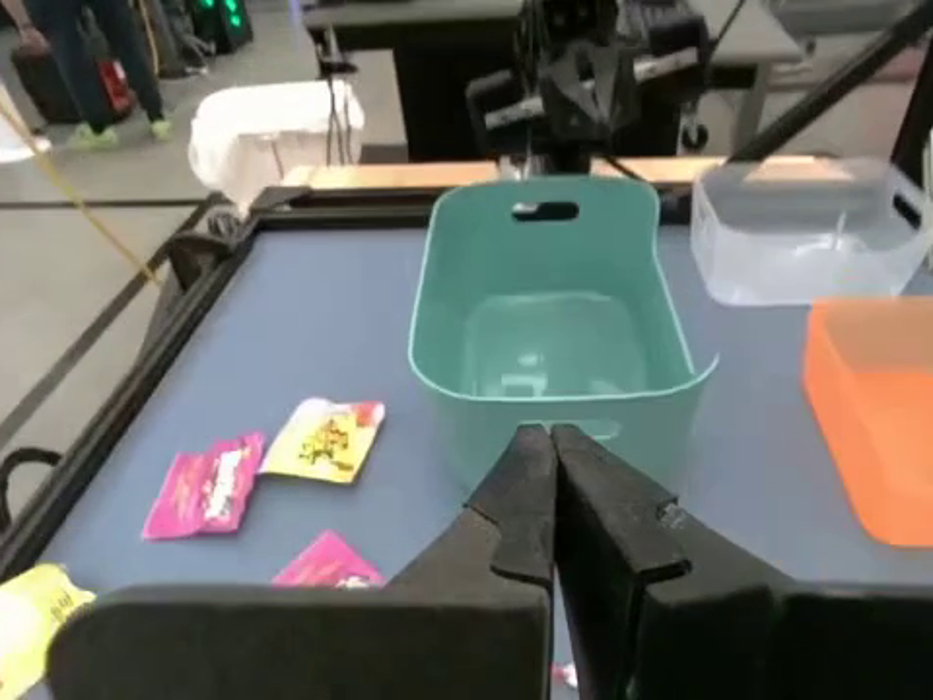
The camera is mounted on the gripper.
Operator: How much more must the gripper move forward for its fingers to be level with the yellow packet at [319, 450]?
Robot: 12.9 inches
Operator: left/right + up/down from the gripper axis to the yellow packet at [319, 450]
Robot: left by 5.6 inches, then down by 6.9 inches
